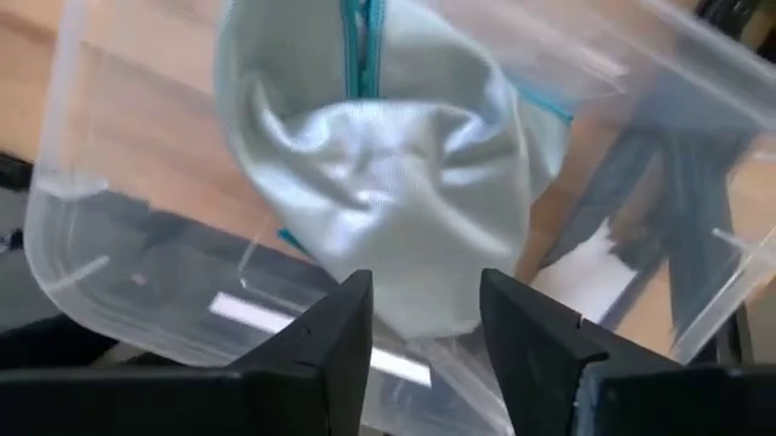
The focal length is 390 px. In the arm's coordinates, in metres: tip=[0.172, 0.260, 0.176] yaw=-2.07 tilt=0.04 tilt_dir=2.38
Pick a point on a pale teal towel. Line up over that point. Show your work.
Pale teal towel: at (375, 182)
Where the gripper would land: (420, 187)
Gap right in the image: about -0.022 m
Gap up in the image: about 0.002 m
Image right, in the arm's axes = (cos(yaw), sin(yaw)) = (cos(-2.07), sin(-2.07)) = (-0.479, -0.878)
Image up, in the arm's axes = (-sin(yaw), cos(yaw)) = (0.878, -0.479)
Move = gap right * image right + gap up * image up = -0.022 * (-0.479, -0.878) + 0.002 * (0.878, -0.479) = (0.012, 0.018) m
Goal = tip + move = (0.172, 0.260) + (0.012, 0.018) = (0.184, 0.278) m
Length of the move = sqrt(0.012^2 + 0.018^2) = 0.022 m
Lined up before the move (within 0.02 m)? 0.022 >= 0.02, so no
